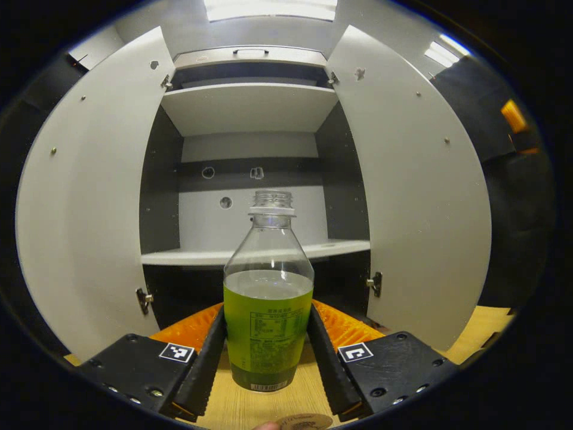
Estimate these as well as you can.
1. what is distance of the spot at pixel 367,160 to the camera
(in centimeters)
36.0 cm
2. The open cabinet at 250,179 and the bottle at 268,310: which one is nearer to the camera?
The bottle
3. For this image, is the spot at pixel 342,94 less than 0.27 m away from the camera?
No
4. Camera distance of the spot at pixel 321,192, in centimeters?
64.2 cm
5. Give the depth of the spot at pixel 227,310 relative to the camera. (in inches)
4.1 in
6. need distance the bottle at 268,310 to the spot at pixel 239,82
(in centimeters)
69.4 cm
